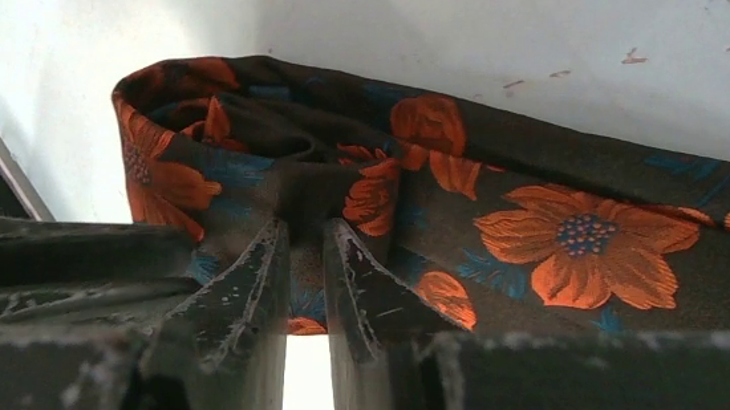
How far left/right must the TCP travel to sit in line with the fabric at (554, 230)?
2.3 in right
